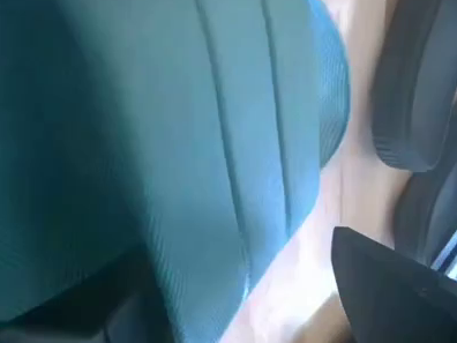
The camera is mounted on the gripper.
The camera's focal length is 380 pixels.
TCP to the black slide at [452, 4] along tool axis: 14.7cm
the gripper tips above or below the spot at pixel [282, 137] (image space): below
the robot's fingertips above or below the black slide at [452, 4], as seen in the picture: below
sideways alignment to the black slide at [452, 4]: right by 12.3cm
